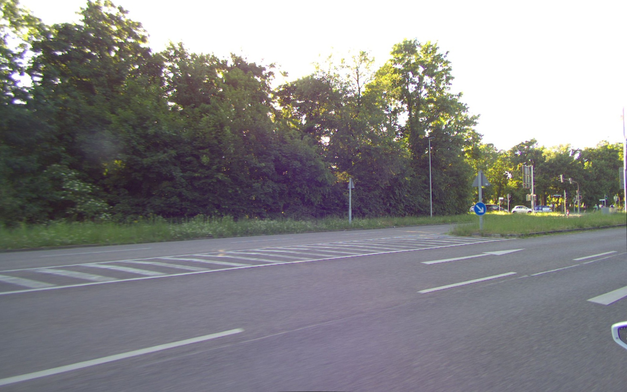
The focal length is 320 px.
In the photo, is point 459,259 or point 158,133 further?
point 158,133

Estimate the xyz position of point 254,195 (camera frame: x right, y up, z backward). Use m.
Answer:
(-4.48, 0.20, -23.37)

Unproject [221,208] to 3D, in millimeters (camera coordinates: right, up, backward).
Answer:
(-6635, -687, -22655)

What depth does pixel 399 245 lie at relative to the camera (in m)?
10.6

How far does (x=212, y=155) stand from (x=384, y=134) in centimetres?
1637

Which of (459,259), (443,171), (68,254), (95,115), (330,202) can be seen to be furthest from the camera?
(443,171)

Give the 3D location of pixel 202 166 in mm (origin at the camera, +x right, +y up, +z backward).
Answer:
(-7844, 2133, -22271)

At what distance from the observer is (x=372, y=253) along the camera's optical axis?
29.2 feet

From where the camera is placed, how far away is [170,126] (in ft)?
67.5

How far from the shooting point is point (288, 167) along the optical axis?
977 inches

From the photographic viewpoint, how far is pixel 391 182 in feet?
109

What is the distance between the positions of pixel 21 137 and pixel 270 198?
15.1m

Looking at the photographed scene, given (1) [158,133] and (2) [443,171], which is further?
(2) [443,171]

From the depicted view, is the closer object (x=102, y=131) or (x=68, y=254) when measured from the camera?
(x=68, y=254)

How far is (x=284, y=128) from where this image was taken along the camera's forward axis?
95.3 feet

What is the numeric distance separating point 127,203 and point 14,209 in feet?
17.5

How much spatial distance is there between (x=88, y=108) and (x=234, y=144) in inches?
373

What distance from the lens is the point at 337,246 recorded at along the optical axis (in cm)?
1038

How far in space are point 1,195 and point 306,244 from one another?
1661 cm

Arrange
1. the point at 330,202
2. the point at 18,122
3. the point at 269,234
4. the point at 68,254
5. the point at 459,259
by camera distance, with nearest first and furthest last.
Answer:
1. the point at 459,259
2. the point at 68,254
3. the point at 269,234
4. the point at 18,122
5. the point at 330,202

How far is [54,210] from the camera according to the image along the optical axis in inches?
773

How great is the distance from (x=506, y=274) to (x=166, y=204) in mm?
20380

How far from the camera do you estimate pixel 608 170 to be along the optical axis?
7978 cm
